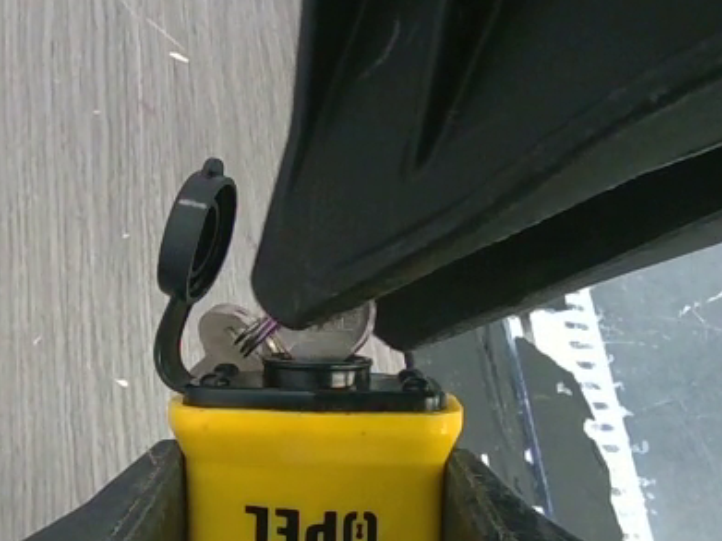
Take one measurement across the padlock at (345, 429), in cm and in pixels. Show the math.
Actual span ~ 4.5 cm
Endpoints: (184, 453), (460, 412)
Apparent span = sqrt((460 - 184)**2 + (453 - 412)**2) = 279 px
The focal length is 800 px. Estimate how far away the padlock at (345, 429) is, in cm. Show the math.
Distance = focal length * actual span / apparent span = 800 * 4.5 / 279 = 12.9 cm
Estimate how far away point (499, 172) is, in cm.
9.1
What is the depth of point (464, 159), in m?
0.095
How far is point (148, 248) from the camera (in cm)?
31.6
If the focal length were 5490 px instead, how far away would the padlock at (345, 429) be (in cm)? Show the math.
Distance = focal length * actual span / apparent span = 5490 * 4.5 / 279 = 88.5 cm
